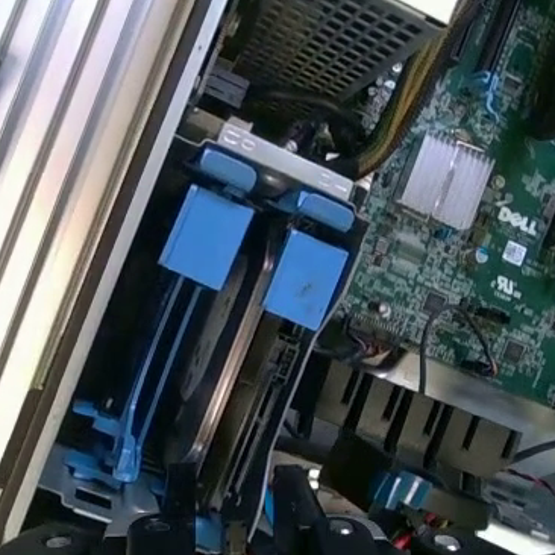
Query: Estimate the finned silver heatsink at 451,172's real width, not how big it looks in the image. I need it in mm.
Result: Approx. 46 mm
